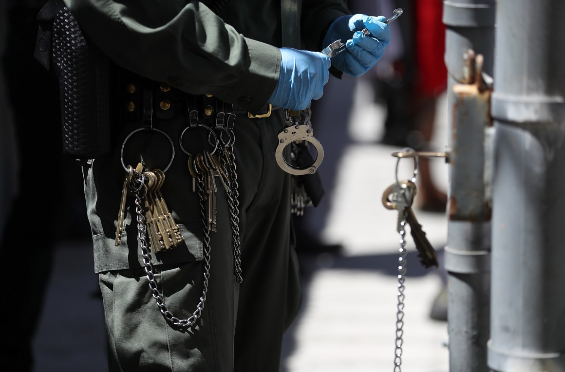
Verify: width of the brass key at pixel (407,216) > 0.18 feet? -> Nope.
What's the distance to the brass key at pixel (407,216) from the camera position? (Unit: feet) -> I'd say 6 feet.
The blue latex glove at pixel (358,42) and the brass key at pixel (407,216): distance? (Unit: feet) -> Best guess: 1 foot.
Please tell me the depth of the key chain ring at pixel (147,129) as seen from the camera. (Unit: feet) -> Its depth is about 6 feet.
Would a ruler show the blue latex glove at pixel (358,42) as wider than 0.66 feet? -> Nope.
